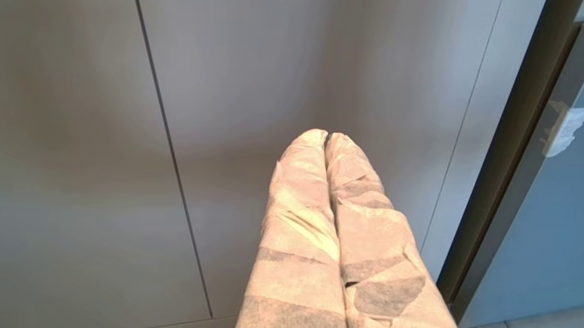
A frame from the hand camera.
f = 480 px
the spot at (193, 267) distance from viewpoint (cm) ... 92
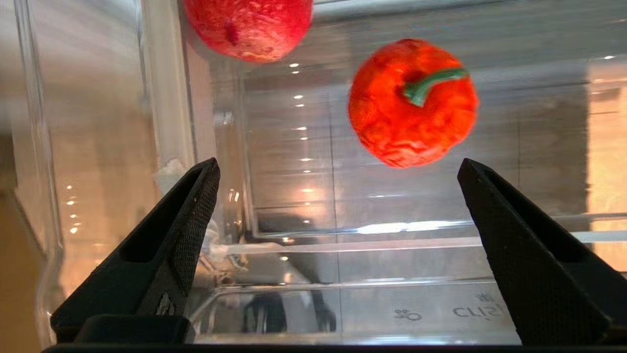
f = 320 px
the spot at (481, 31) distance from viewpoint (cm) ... 28
